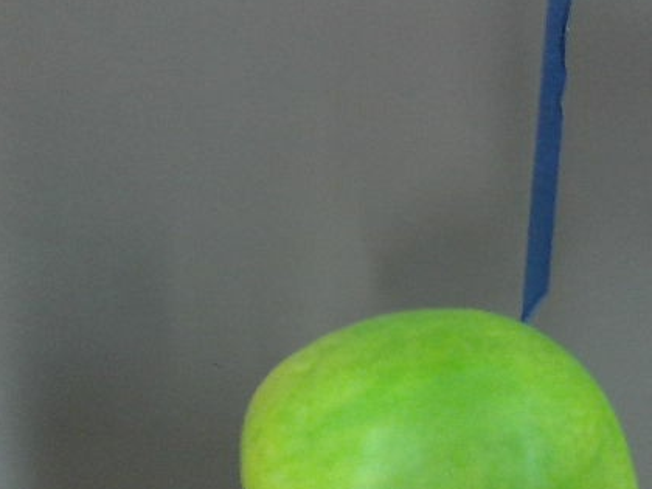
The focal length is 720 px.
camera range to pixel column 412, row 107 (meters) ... 0.259
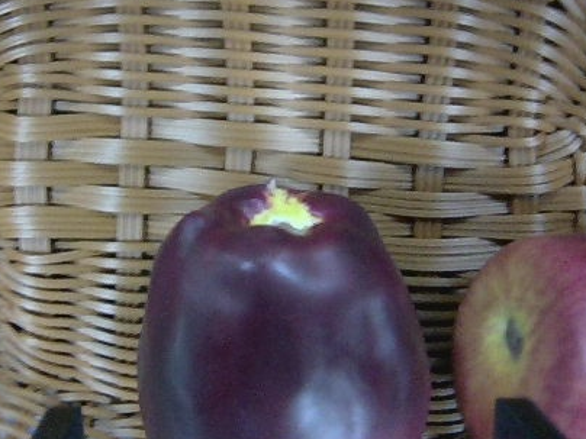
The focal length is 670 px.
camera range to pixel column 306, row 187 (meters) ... 0.222
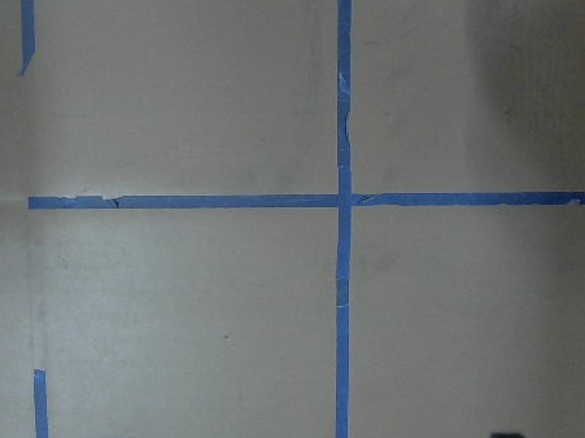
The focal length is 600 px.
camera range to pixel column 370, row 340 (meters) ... 0.480
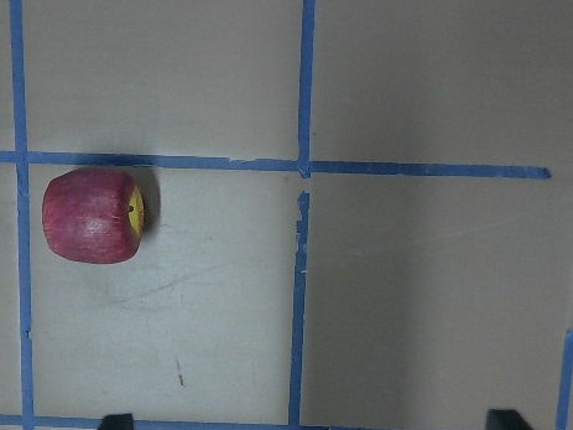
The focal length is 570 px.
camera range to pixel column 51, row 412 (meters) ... 0.509
